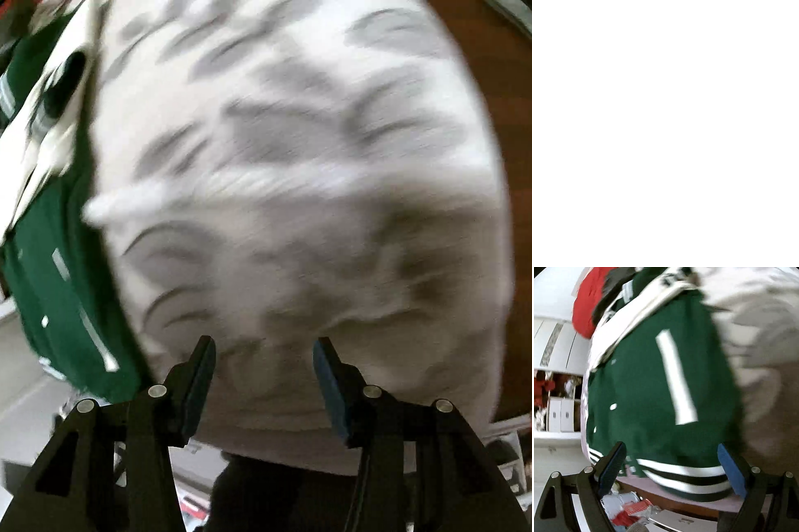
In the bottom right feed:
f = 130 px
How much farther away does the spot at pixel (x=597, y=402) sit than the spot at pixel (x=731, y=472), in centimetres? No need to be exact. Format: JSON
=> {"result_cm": 28}
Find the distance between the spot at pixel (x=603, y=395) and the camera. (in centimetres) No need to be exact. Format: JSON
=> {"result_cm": 35}
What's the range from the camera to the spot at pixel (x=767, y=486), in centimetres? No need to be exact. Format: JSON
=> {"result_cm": 4}
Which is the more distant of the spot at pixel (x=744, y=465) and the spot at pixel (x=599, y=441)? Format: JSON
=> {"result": "spot at pixel (x=599, y=441)"}
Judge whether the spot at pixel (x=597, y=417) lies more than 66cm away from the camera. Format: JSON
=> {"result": false}
